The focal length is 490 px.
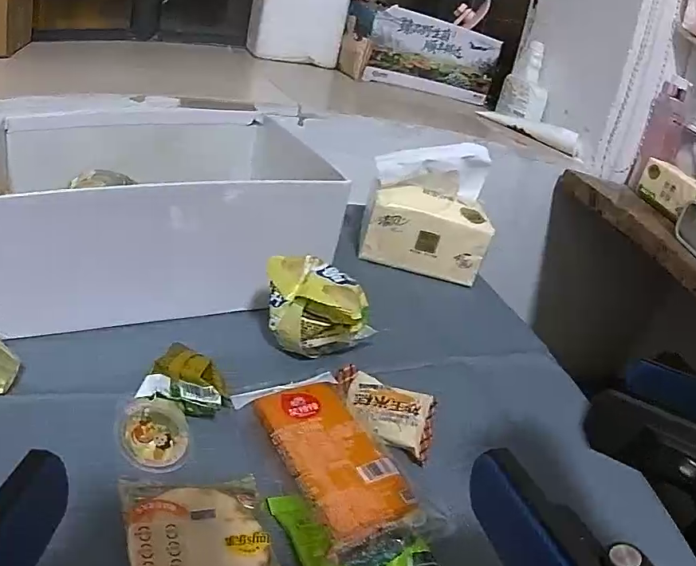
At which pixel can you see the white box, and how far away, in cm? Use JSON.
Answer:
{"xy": [154, 253], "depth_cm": 33.4}

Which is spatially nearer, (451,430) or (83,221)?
(83,221)

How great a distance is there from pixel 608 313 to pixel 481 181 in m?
0.760

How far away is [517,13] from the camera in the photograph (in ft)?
3.142

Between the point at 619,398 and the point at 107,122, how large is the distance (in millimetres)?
492

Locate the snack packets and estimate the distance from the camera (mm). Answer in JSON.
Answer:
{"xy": [332, 463], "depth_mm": 272}

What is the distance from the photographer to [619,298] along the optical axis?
1.061m

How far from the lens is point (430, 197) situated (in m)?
0.523

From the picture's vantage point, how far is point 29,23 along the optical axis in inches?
28.02

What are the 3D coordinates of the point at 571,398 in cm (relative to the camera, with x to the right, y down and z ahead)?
(21.7, 10.6, 42.7)

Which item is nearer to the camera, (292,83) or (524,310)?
(292,83)

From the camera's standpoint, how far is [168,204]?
317 mm

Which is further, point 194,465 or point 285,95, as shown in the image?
point 285,95

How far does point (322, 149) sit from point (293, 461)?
1.379 feet

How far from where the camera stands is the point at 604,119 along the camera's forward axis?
75.1 cm

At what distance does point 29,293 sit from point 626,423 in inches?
13.94

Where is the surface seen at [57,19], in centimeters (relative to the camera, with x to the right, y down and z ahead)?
(-58.1, -57.2, 79.0)

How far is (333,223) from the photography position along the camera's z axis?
0.404 m

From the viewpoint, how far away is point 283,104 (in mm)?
551
